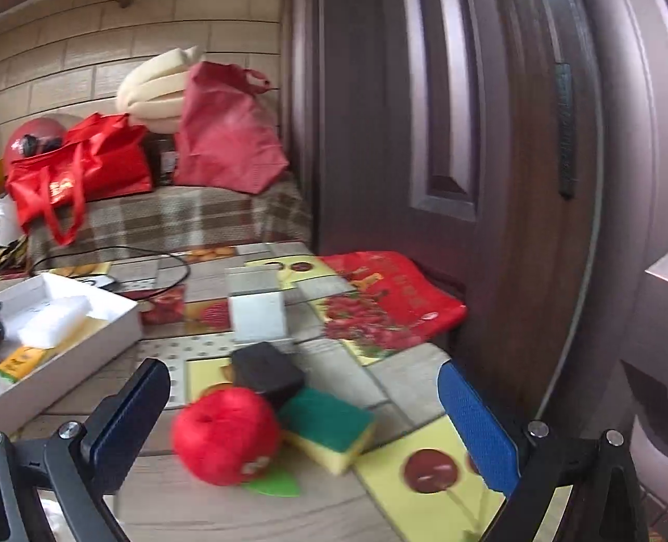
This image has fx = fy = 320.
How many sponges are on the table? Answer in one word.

One

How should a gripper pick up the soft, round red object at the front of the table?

Close the jaws gently around its sides so it is held securely without being squashed too much.

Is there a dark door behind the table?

Yes, there is.

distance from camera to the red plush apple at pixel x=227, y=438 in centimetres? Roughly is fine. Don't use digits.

fifteen centimetres

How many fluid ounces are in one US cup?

8 fluid ounces

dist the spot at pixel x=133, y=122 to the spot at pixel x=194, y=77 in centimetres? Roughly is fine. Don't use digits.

twenty-three centimetres

